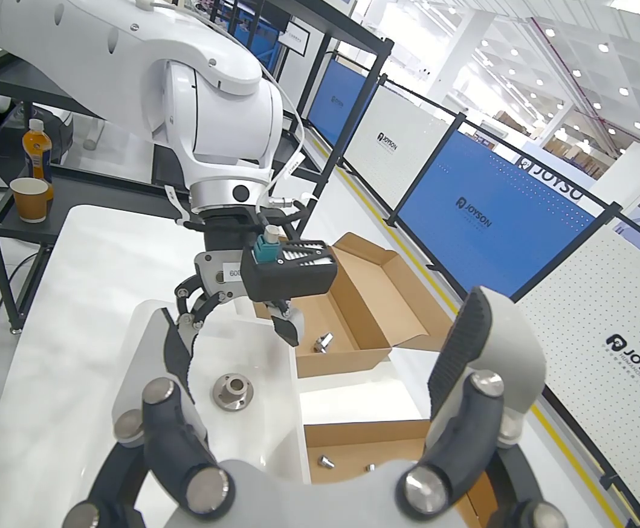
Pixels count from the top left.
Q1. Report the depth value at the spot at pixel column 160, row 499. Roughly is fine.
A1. 28 centimetres.

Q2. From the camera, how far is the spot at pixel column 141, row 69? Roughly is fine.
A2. 23 centimetres.

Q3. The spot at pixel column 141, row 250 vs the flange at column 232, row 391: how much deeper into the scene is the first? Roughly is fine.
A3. 12 centimetres.

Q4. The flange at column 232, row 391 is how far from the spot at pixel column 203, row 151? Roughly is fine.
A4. 29 centimetres.

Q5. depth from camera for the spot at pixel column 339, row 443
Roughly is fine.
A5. 39 centimetres.

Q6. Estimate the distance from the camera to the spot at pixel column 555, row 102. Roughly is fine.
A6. 425 centimetres.

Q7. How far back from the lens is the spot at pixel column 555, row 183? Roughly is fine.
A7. 163 centimetres.

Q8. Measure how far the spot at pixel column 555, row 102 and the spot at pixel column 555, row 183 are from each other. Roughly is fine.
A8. 407 centimetres.

